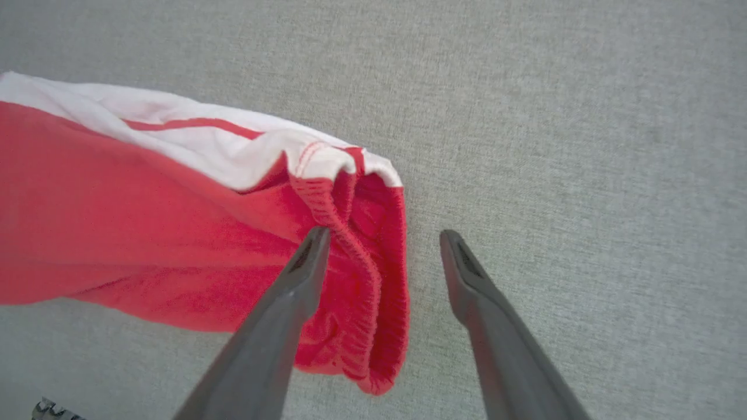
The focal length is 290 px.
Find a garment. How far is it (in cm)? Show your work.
Pixel: (146, 233)
Endpoints: (176, 326), (229, 107)
Apparent span = sqrt((229 - 176)**2 + (326 - 107)**2) = 225 px
Real span ~ 12.2 cm
Depth = focal length * real span / apparent span = 290 * 12.2 / 225 = 15.7 cm
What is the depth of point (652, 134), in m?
0.13
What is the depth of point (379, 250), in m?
0.14
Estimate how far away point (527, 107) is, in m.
0.14
